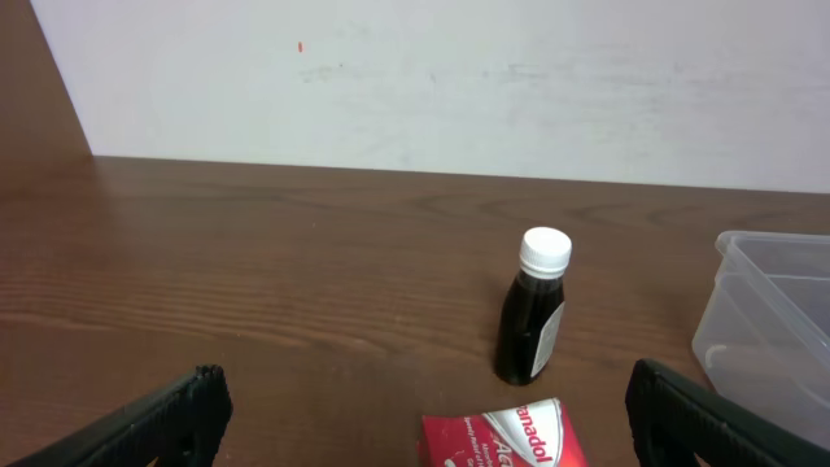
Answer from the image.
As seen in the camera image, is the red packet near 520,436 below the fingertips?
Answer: yes
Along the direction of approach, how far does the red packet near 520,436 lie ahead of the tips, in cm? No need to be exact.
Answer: approximately 9 cm
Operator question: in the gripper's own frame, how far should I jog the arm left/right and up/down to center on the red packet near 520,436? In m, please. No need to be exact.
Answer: right by 0.06 m, then down by 0.13 m
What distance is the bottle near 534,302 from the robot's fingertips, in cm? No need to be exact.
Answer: approximately 19 cm
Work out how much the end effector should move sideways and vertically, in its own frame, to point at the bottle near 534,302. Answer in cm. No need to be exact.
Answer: right by 7 cm, then down by 8 cm
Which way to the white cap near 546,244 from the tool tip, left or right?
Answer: right
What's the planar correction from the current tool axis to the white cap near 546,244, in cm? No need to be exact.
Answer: right by 8 cm, then down by 5 cm
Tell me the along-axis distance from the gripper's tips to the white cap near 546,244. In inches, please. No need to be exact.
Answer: approximately 6 in
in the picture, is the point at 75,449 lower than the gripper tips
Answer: yes
